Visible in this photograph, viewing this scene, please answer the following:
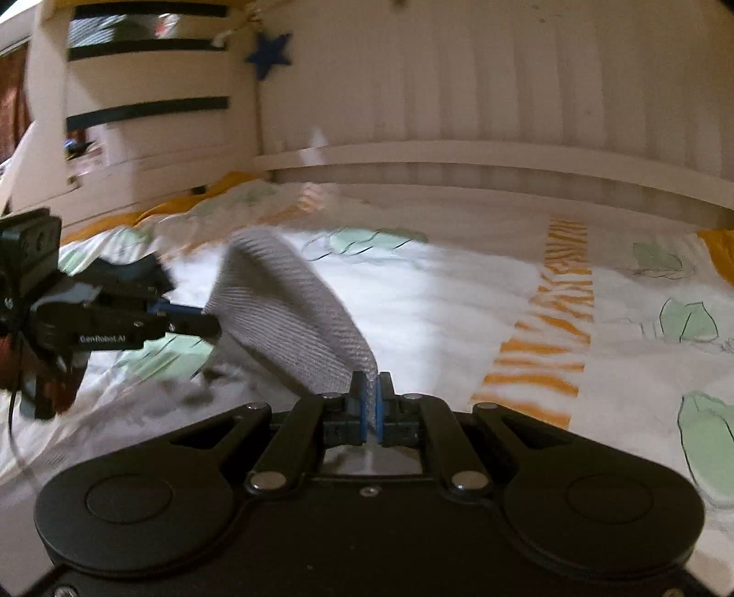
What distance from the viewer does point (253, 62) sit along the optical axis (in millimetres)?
1145

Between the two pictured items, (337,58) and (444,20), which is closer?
(444,20)

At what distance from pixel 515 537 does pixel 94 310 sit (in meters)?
0.292

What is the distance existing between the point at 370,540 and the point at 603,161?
933mm

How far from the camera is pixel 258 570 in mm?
35

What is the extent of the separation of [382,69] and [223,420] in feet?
3.847

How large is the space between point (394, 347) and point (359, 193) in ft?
2.714

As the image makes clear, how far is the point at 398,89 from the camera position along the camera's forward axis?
3.096 ft

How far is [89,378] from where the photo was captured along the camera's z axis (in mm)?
334

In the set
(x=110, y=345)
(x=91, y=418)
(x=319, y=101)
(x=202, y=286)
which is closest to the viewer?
(x=110, y=345)

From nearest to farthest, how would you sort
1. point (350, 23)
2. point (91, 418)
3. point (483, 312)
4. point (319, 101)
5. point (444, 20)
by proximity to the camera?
1. point (91, 418)
2. point (483, 312)
3. point (444, 20)
4. point (350, 23)
5. point (319, 101)

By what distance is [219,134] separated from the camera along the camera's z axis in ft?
3.968

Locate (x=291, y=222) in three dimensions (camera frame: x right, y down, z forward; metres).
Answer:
(-0.244, -0.238, 1.012)

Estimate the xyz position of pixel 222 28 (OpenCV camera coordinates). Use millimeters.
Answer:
(-625, -1145, 1001)

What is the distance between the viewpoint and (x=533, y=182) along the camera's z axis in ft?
2.695

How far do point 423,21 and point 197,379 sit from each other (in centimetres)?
111.5

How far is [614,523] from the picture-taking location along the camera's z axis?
0.119ft

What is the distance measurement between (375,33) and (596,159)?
0.803 meters

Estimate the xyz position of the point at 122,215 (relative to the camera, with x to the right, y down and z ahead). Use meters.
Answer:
(-0.863, -0.294, 0.934)

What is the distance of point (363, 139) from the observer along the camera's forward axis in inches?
42.88

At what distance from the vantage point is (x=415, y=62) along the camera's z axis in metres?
0.875

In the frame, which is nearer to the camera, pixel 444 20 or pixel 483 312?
pixel 483 312

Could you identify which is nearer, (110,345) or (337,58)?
(110,345)
